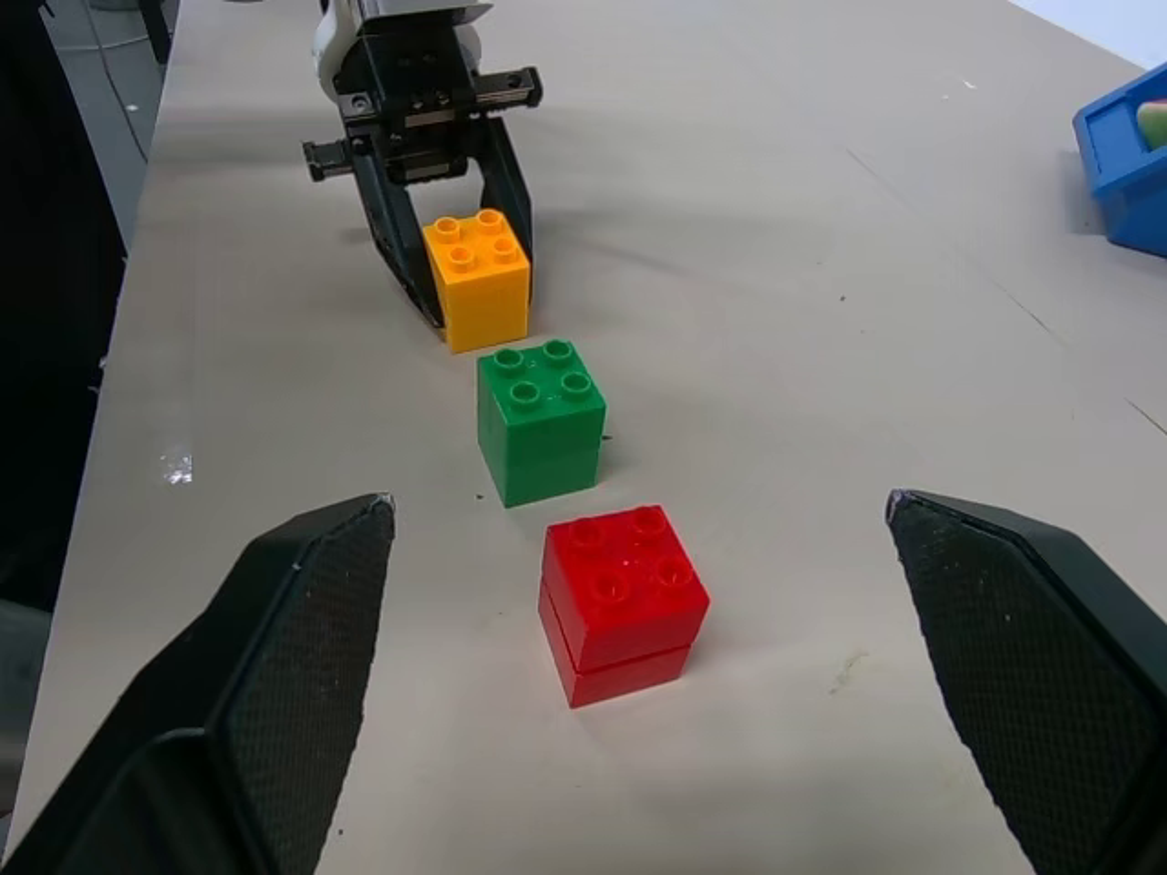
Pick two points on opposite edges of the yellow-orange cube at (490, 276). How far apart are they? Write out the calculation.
Actual size: about 3.1 cm
Endpoints: (439, 288), (530, 267)
Apparent size = sqrt((530 - 439)^2 + (288 - 267)^2) = 93 px
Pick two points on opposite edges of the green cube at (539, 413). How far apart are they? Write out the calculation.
Actual size: about 4.3 cm
Endpoints: (525, 351), (558, 493)
Apparent size = sqrt((558 - 525)^2 + (493 - 351)^2) = 146 px
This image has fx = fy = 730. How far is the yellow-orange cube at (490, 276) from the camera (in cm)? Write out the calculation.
Depth = focal length * actual size / apparent size = 730 * 3.1 / 93 = 24.3 cm
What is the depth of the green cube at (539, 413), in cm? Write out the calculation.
Depth = focal length * actual size / apparent size = 730 * 4.3 / 146 = 21.5 cm
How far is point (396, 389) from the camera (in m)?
0.244
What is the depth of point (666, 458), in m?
0.234
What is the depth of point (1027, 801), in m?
0.073
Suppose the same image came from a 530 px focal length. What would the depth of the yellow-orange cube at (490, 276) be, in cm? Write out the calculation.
Depth = focal length * actual size / apparent size = 530 * 3.1 / 93 = 17.7 cm
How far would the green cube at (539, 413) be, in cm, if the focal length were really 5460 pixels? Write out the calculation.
Depth = focal length * actual size / apparent size = 5460 * 4.3 / 146 = 160.8 cm
